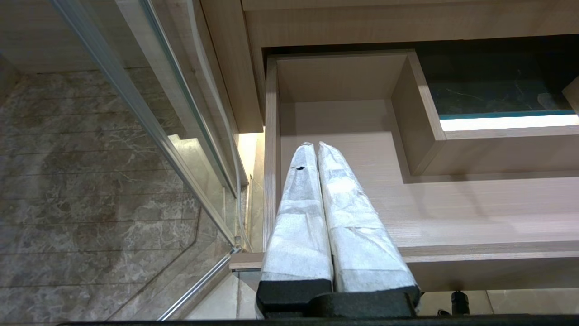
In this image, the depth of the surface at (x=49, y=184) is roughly 74.6 cm.
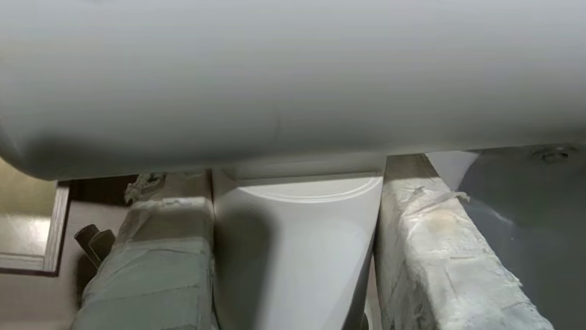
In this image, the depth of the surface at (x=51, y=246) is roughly 71.7 cm.
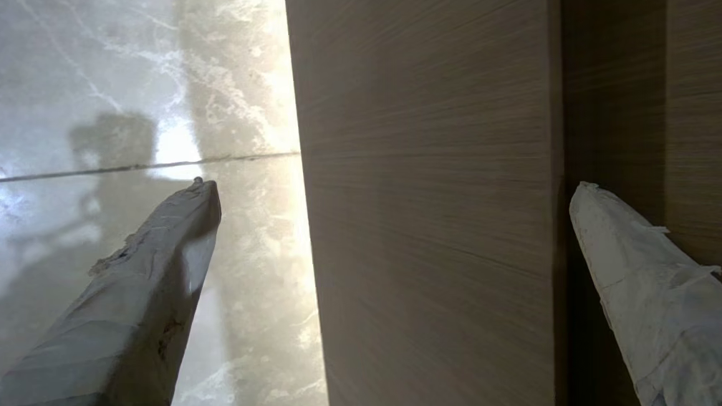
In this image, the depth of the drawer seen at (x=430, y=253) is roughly 19.5 cm.
